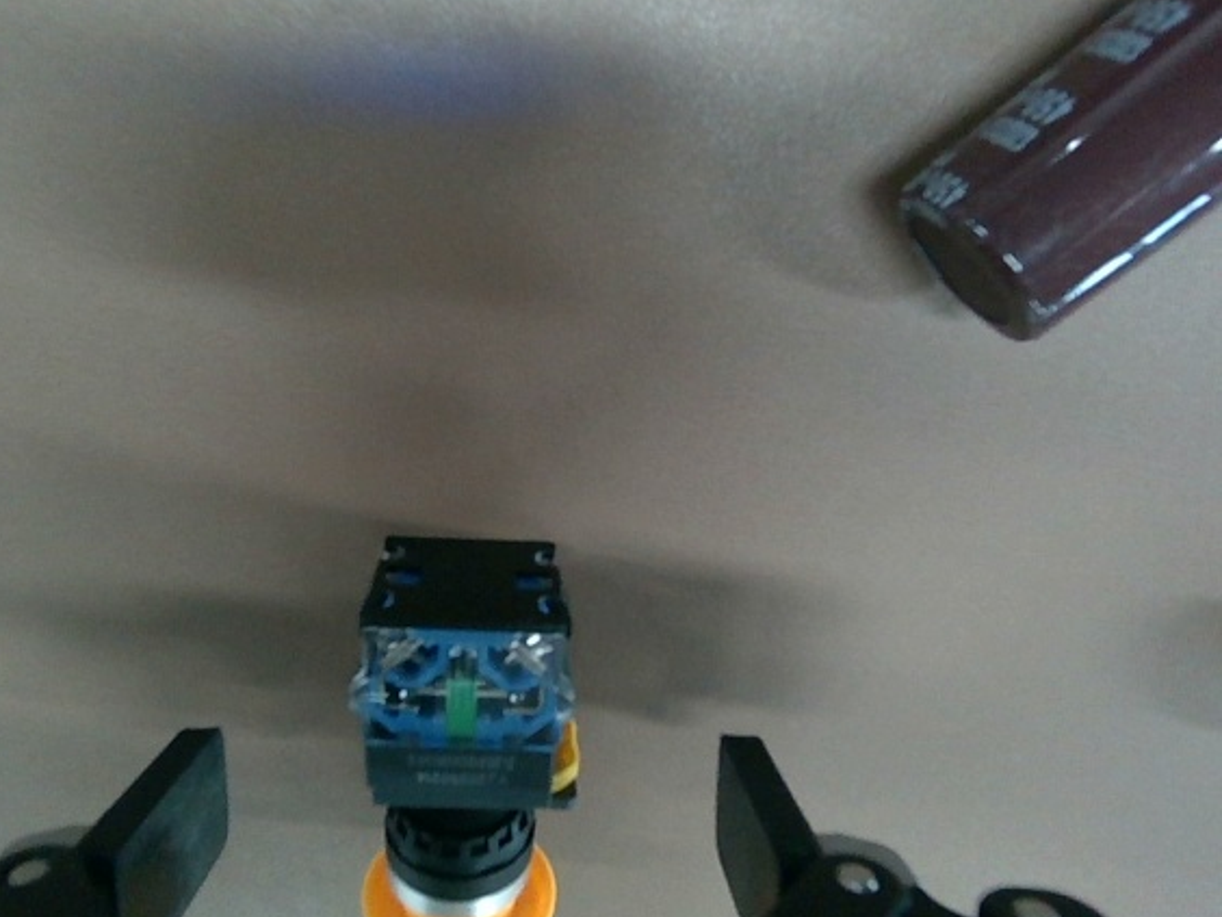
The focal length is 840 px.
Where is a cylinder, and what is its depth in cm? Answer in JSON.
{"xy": [1071, 176], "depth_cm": 11.0}
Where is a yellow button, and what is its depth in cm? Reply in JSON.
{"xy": [464, 696], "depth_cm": 13.8}
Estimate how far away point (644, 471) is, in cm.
15.2
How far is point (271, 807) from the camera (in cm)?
18.3
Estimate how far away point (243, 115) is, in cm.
12.5
